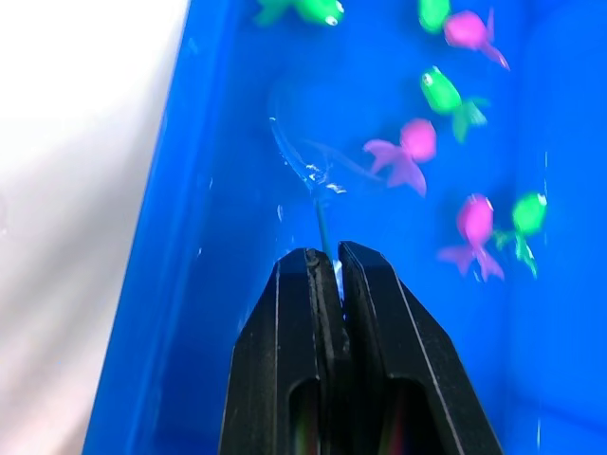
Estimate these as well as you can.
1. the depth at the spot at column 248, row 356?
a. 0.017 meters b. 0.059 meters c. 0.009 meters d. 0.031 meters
b
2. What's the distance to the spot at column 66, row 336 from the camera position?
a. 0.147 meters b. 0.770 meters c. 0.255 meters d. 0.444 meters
a
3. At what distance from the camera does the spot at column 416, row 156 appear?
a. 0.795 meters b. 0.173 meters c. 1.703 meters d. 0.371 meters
b
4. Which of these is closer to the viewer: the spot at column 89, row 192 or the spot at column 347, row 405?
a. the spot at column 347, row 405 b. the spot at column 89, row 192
a
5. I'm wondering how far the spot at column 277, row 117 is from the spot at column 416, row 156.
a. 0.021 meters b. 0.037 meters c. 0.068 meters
c
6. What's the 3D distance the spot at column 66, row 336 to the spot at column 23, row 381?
0.021 meters
